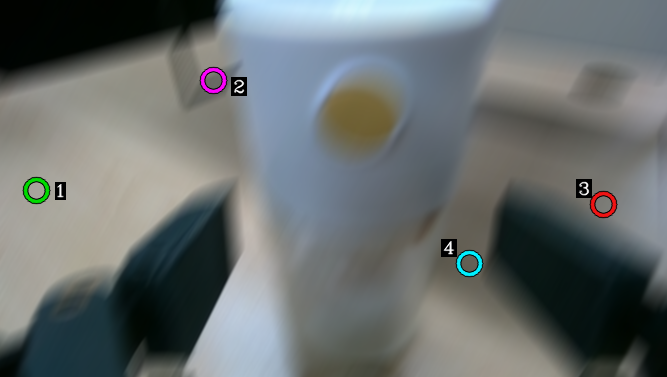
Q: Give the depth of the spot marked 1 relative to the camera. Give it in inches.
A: approx. 9.3 inches
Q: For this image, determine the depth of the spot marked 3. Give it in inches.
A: approx. 8.5 inches
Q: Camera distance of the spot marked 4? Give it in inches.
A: approx. 7.3 inches
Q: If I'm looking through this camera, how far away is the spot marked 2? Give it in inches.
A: approx. 15.5 inches
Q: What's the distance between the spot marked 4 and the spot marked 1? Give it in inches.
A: approx. 11.3 inches
